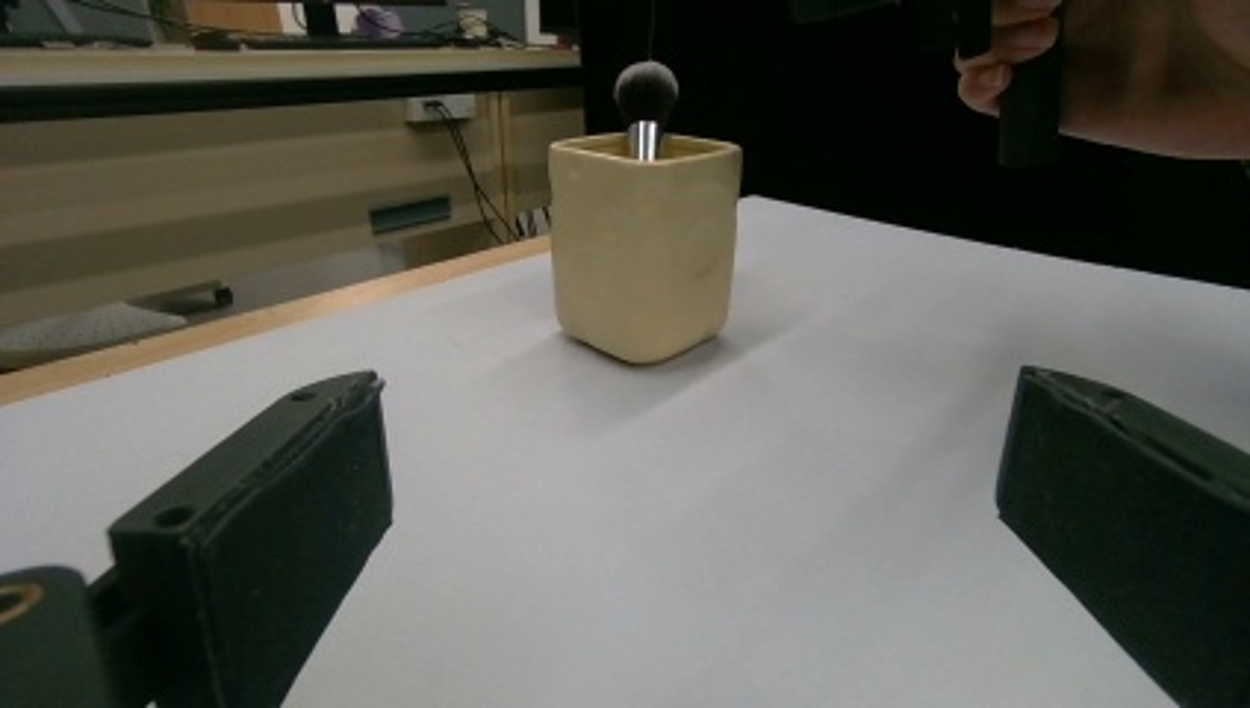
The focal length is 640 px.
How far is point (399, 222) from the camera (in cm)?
153.9
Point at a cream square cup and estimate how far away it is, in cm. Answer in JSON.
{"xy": [644, 213], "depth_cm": 30.2}
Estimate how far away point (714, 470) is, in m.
0.266
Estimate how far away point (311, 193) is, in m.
1.368
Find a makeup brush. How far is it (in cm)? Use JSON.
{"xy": [644, 92], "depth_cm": 35.7}
